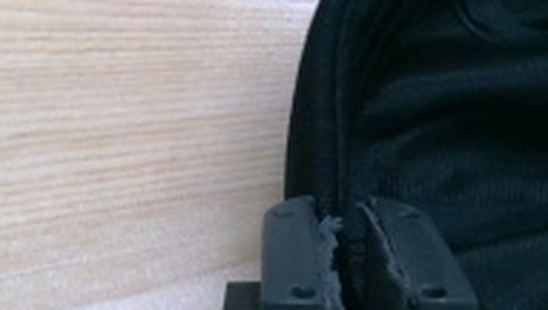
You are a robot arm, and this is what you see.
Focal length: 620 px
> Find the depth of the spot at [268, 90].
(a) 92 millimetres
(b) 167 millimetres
b
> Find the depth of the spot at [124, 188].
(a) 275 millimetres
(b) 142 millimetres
b
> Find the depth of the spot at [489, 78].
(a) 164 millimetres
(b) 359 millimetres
a
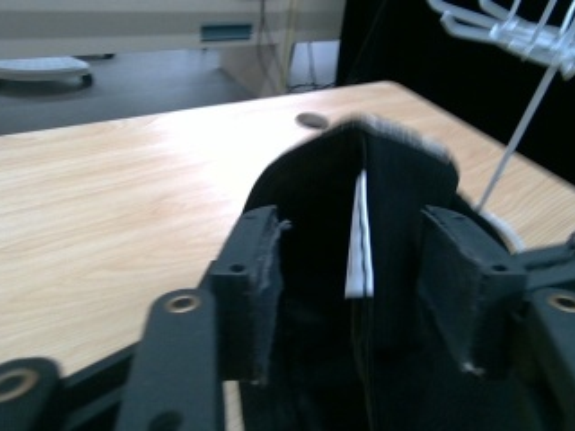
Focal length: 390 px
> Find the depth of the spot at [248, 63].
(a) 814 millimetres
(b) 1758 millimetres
b
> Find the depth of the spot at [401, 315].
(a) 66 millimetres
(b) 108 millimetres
b
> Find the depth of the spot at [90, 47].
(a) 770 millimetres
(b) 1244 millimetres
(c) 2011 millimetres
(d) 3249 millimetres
b
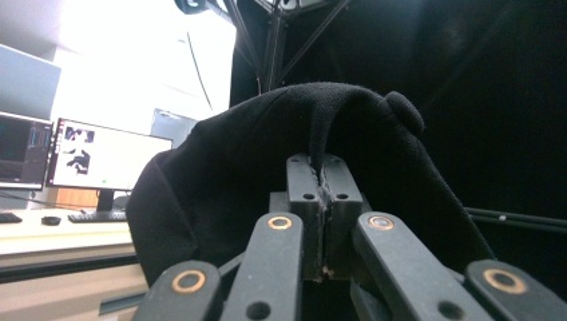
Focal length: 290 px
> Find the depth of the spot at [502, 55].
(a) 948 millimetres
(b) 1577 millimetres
a
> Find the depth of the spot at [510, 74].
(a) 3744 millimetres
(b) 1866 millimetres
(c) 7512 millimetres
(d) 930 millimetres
d
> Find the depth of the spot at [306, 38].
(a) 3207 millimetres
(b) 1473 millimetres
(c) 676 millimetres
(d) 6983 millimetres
b
